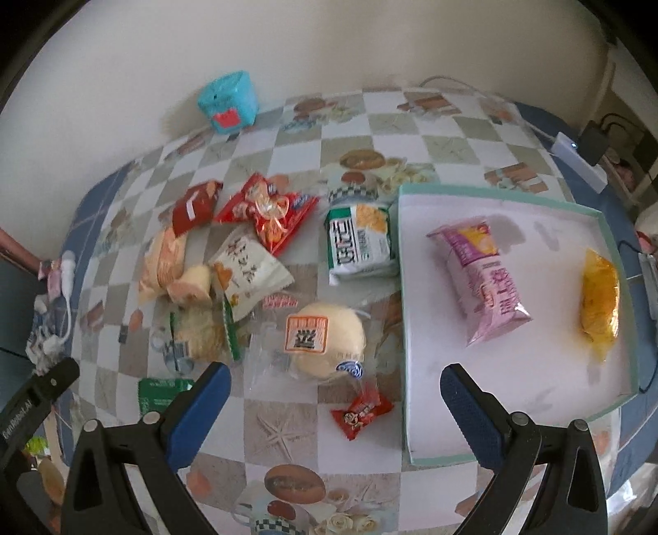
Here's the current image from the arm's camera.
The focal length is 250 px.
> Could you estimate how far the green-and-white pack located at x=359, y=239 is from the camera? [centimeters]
20.6 centimeters
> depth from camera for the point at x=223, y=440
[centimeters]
18.6 centimeters
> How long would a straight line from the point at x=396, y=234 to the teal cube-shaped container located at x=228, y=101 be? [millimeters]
326 millimeters
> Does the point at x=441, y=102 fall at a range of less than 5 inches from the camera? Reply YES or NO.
NO
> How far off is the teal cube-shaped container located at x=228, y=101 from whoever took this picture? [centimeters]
28.0 centimeters
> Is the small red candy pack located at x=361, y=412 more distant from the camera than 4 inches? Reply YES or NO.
YES
